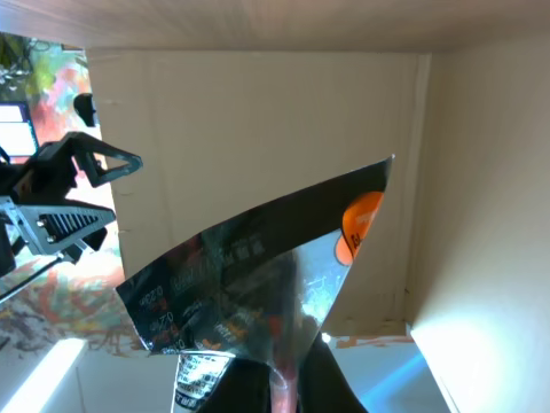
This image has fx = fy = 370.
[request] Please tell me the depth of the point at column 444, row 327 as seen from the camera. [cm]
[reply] 80.6
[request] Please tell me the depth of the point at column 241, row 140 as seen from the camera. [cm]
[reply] 88.7
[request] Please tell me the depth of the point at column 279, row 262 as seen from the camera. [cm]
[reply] 8.5
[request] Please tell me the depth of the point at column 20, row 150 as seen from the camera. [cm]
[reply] 192.1
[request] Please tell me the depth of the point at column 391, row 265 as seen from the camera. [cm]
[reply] 100.7
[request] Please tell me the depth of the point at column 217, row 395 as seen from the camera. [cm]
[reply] 6.0
